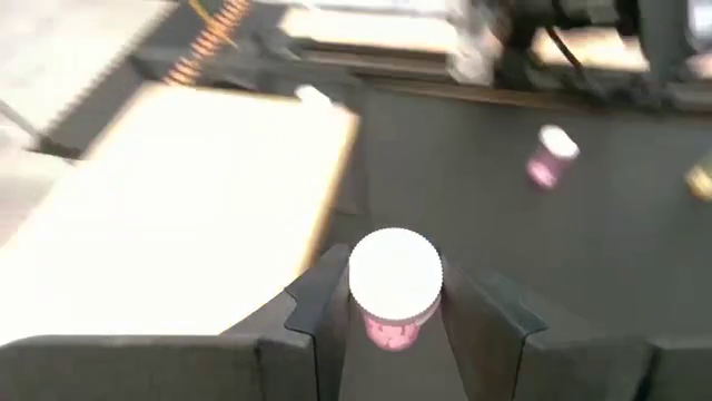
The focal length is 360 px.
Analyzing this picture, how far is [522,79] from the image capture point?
507mm

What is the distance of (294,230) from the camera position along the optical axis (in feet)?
0.805

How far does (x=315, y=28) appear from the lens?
63.7 cm

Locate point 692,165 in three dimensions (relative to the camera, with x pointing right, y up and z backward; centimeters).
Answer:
(40.7, 4.8, -43.5)

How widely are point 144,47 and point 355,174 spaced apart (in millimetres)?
480

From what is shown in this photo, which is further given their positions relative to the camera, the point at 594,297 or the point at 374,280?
the point at 594,297

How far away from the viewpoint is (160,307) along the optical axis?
0.220 meters

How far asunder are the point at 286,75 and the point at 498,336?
22.27 inches

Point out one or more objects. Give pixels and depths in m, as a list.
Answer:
- pink bottle (394,291): 0.102 m

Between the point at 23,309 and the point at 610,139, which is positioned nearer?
the point at 23,309

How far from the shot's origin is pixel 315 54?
0.585 metres

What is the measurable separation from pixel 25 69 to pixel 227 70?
7.948ft

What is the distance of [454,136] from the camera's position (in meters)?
0.483

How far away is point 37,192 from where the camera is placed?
1.579 metres

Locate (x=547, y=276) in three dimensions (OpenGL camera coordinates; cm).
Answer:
(19.4, -7.4, -36.8)

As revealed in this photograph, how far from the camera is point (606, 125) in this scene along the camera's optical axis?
478mm

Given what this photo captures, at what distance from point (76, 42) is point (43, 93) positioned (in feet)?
1.559

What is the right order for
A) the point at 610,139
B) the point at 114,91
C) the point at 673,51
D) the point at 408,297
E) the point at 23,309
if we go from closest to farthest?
the point at 408,297
the point at 673,51
the point at 23,309
the point at 610,139
the point at 114,91
